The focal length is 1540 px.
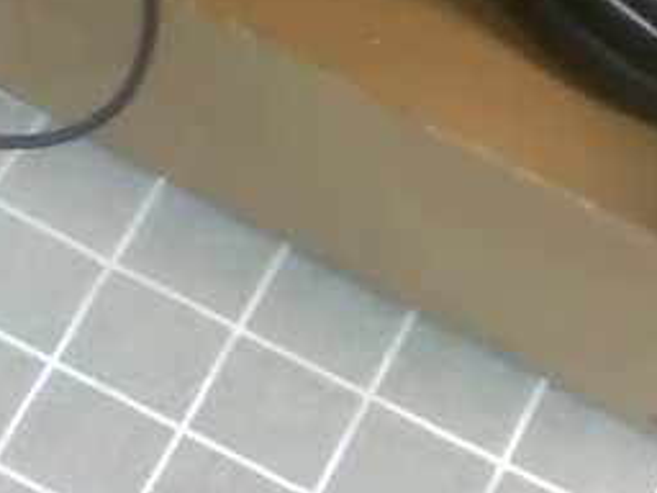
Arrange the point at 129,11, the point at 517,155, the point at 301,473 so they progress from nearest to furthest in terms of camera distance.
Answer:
the point at 129,11
the point at 301,473
the point at 517,155

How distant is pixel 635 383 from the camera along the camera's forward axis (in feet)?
1.55

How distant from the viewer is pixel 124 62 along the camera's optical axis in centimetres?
45.7

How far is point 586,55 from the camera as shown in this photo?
0.54 m

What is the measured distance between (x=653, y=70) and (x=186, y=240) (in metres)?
0.17

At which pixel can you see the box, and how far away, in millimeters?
(463,247), 450 millimeters

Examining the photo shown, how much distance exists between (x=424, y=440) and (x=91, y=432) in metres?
0.11

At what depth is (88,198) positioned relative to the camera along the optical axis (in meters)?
0.52

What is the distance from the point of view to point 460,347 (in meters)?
0.51

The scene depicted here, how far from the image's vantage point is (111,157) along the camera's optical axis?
0.53 meters

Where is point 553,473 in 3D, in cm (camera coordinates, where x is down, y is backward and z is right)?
(7.3, -49.7, 7.2)

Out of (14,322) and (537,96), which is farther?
(537,96)

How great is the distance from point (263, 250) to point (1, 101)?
10.5 centimetres

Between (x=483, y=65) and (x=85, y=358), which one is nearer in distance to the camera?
(x=85, y=358)

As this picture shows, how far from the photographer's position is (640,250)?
15.74 inches

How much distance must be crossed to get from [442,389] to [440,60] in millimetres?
121

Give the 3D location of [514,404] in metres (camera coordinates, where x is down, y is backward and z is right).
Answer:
(0.052, -0.505, 0.060)

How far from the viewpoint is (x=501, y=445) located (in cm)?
49.9
